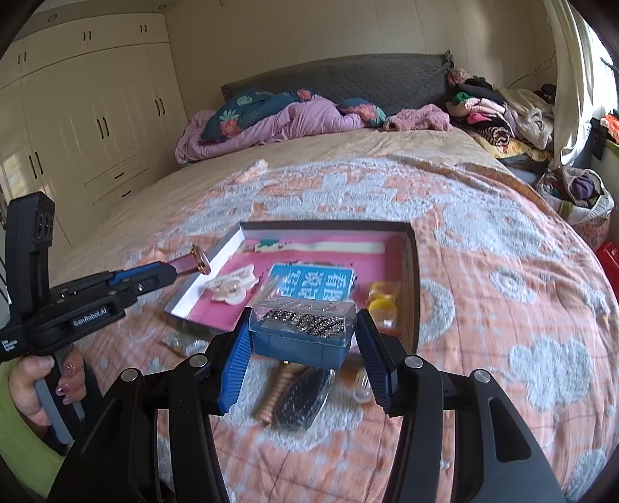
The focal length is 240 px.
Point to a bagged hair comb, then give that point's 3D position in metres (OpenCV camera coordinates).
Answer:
[295,393], at (-0.012, 0.129, 0.194)

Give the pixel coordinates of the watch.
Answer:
(199, 259)

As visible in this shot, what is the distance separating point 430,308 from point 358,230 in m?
0.173

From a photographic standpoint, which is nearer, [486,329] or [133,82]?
[486,329]

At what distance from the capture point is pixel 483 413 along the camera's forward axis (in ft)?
0.151

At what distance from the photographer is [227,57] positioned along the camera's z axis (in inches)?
72.80

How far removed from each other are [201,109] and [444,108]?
252.7 cm

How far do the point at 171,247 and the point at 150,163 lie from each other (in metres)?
2.287

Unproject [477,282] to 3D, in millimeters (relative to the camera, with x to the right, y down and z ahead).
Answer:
(221, 40, 262)

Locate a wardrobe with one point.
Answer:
[89, 124]

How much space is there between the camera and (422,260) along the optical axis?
32.8 centimetres

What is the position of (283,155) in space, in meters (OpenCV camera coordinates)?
(-0.119, -0.452, 1.077)

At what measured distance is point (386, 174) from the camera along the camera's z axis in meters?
0.645

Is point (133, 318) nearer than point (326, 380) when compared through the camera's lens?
No

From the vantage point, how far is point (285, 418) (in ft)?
0.584

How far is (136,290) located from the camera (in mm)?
152

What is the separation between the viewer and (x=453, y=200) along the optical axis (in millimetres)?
462

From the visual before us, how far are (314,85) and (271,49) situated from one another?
67.9 centimetres

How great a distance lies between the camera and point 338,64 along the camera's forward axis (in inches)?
62.67

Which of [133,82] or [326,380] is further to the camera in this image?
[133,82]
